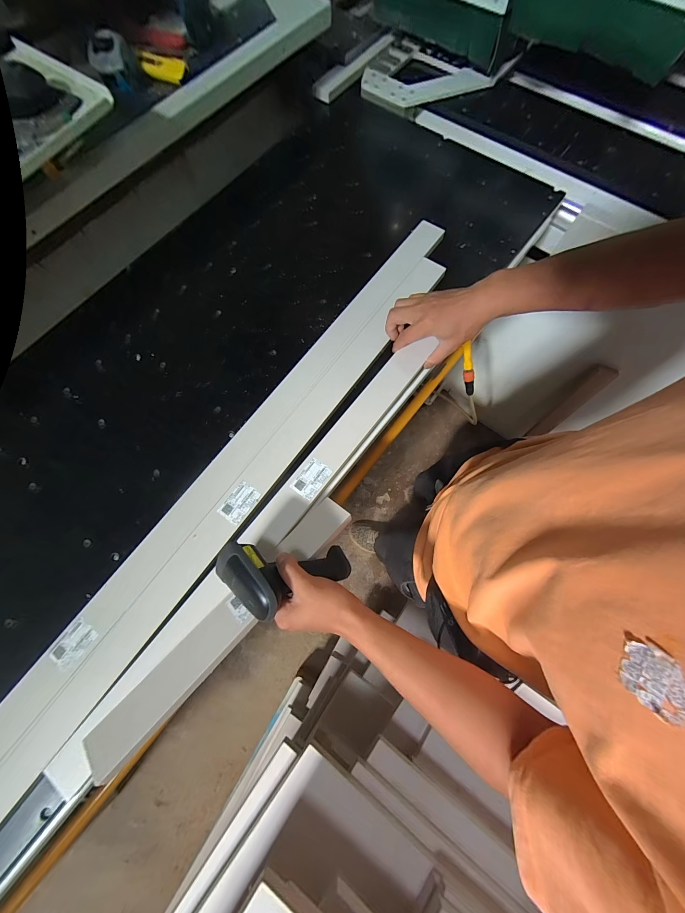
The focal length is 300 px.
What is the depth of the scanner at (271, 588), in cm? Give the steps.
Edge pixels: (215, 568), (351, 572)
Real size ≈ 17.1 cm
Size in pixels = sqrt((351 - 215)^2 + (572 - 568)^2) = 136 px
Depth = focal length * real size / size in pixels = 300 * 17.1 / 136 = 37.7 cm
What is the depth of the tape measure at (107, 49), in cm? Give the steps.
Edge pixels: (105, 28), (105, 75)
Real size ≈ 7.9 cm
Size in pixels = 75 - 28 = 47 px
Depth = focal length * real size / size in pixels = 300 * 7.9 / 47 = 50.4 cm
